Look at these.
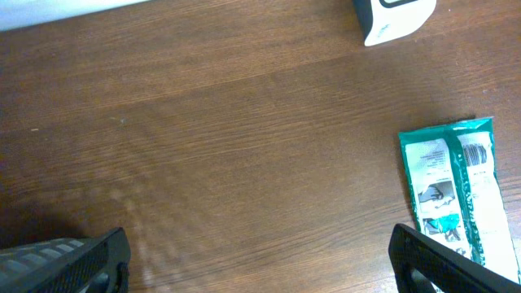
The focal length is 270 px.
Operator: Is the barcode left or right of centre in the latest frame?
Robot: right
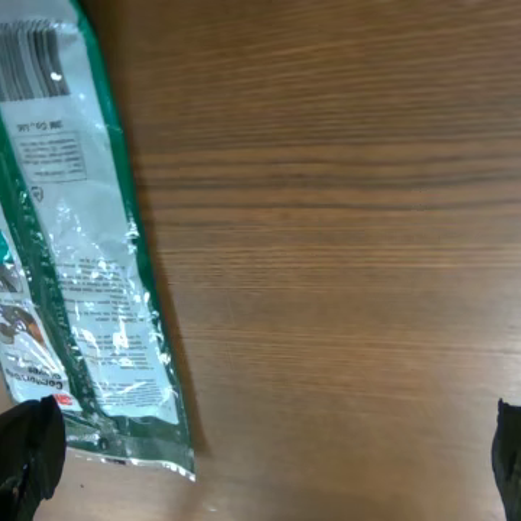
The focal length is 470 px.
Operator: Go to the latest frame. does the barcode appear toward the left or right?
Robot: left
